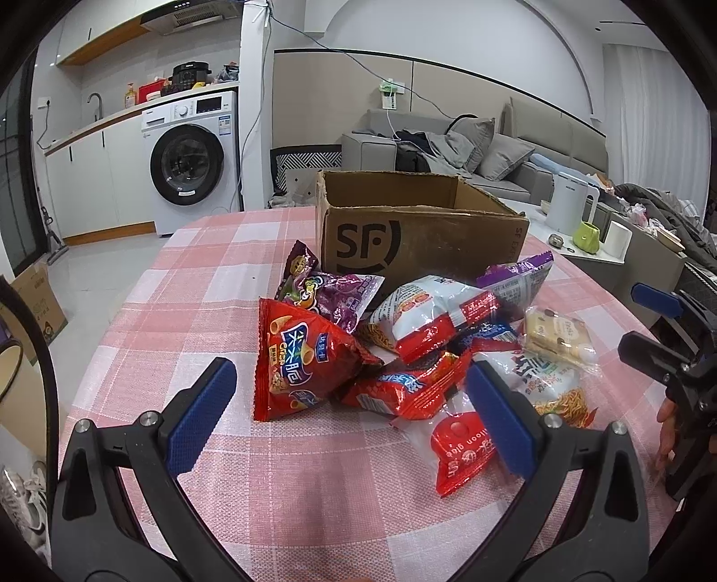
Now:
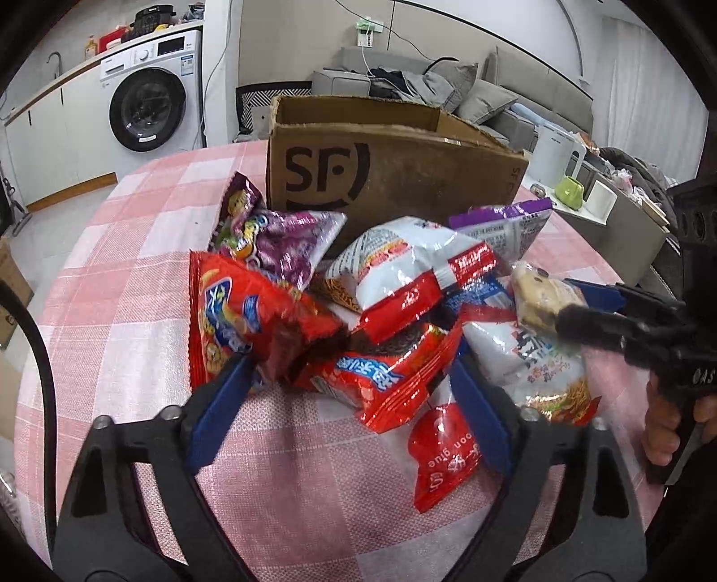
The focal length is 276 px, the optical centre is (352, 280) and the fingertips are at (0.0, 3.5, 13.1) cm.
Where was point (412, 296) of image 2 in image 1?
[432, 331]
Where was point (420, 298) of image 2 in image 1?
[438, 333]
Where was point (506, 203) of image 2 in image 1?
[514, 259]
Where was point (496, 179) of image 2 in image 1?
[502, 239]
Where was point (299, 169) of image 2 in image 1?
[347, 240]
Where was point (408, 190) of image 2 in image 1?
[430, 254]
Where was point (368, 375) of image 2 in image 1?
[401, 382]
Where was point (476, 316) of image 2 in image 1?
[484, 347]
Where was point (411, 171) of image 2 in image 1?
[433, 240]
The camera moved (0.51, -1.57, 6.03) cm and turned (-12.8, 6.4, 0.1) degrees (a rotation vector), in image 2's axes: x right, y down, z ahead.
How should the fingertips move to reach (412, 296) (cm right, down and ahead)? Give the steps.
In image 1: (432, 331)
Lens distortion: too large to triangulate
Estimated depth ≈ 14.1 cm
Right of the camera = (x - centre x) * depth / focal length = (412 - 352) * 14.1 / 276 = 3.1 cm
Down from the camera = (y - centre y) * depth / focal length = (296 - 280) * 14.1 / 276 = 0.8 cm
Offset = (right, down, depth) - fingertips = (3.1, 0.8, 14.1) - (0.0, 3.5, 13.1) = (3.1, -2.7, 1.0) cm
Is that point where the fingertips would close? no
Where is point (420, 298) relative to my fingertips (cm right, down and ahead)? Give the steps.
In image 1: (438, 333)
Lens distortion: small
Without the rotation = (438, 333) rotated by (12.8, -6.4, -0.1) degrees = (404, 270)
Parallax in y = 270 - 298 = -28 px
Pixels from centre = 270 - 280 = -10 px
Depth = (focal length * move down - pixels from centre * move ahead) / parallax = (276 * (-1.57) - (-10) * 6.03) / (-28) = (-433.32 - (-60.3)) / (-28) = -373.02 / (-28) = 13.3 cm
Right of the camera = (x - centre x) * depth / focal length = (420 - 352) * 13.3 / 276 = 3.3 cm
Down from the camera = (y - centre y) * depth / focal length = (298 - 280) * 13.3 / 276 = 0.9 cm
Offset = (right, down, depth) - fingertips = (3.3, 0.9, 13.3) - (0.0, 3.5, 13.1) = (3.3, -2.6, 0.2) cm
Is that point where the fingertips would close? no
